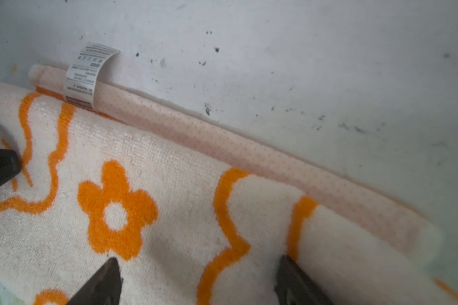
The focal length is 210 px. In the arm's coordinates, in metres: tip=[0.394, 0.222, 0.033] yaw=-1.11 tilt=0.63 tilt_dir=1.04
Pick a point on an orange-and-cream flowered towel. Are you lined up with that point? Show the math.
Orange-and-cream flowered towel: pixel (112, 192)
Spot straight below the gripper: (198, 266)
Gap right in the image ≈ -0.048 m
Gap up in the image ≈ 0.028 m
Image right, in the arm's axes = (cos(yaw), sin(yaw)) = (cos(-1.11), sin(-1.11)) = (0.445, -0.896)
Image up, in the arm's axes = (-sin(yaw), cos(yaw)) = (0.896, 0.445)
Move = gap right × image right + gap up × image up = -0.048 × (0.445, -0.896) + 0.028 × (0.896, 0.445) = (0.004, 0.055) m
Goal = tip + move = (0.394, 0.222) + (0.004, 0.055) = (0.398, 0.277) m
Distance to move = √(0.004² + 0.055²) = 0.055 m
Lined up (within 0.02 m)? 0.055 ≥ 0.02, so no
